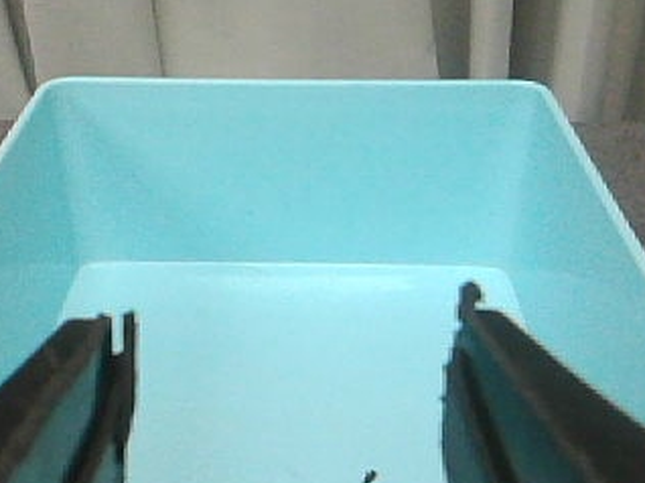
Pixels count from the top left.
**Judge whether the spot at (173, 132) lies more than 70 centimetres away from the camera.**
no

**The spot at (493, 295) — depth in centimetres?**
about 49.0 centimetres

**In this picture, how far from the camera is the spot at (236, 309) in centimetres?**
about 47.7 centimetres

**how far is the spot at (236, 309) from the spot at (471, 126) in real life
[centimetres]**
about 14.1 centimetres

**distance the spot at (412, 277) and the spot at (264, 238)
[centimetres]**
about 7.7 centimetres

